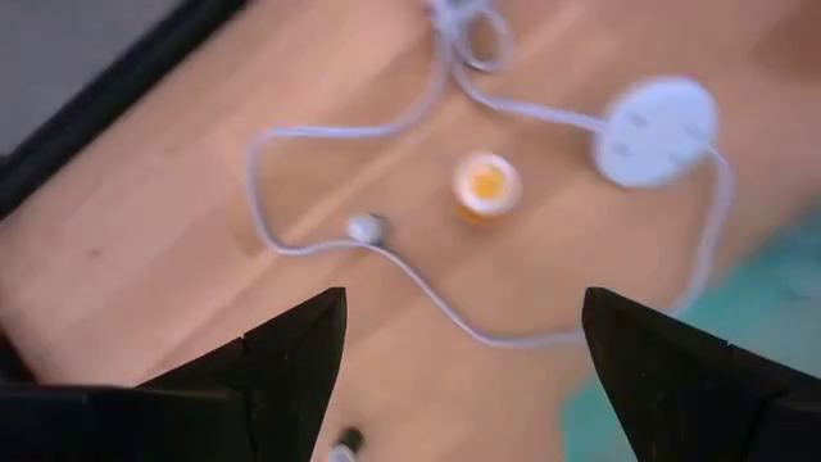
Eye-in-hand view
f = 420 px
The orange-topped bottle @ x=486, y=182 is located 9.1 centimetres from the end effector's fingertips.
